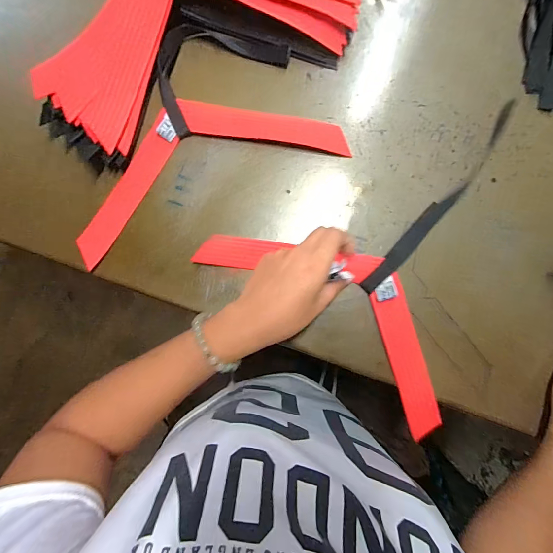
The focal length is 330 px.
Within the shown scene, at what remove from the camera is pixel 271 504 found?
0.683ft

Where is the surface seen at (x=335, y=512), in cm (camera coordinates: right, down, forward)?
(4.0, 16.1, 22.6)

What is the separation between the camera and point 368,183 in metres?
0.36

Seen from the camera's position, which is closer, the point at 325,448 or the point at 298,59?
the point at 325,448

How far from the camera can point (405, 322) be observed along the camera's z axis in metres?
0.34

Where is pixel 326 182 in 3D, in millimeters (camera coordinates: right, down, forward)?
(55, -104, 368)

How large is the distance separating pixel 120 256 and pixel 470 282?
1.252 ft

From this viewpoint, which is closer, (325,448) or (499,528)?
(325,448)

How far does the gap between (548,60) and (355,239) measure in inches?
10.76

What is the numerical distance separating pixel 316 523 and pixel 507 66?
0.47m

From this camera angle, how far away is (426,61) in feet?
1.18

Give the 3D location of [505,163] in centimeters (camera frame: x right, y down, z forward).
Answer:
(24.5, -12.0, 35.5)

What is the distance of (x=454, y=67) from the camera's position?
0.36 metres

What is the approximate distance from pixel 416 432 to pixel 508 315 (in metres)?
0.16

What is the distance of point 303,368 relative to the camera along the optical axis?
47.6 centimetres

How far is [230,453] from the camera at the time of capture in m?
0.23

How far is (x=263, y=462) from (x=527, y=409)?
285 millimetres

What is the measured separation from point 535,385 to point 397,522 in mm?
216

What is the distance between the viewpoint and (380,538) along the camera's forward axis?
218mm

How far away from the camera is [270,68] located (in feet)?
1.21
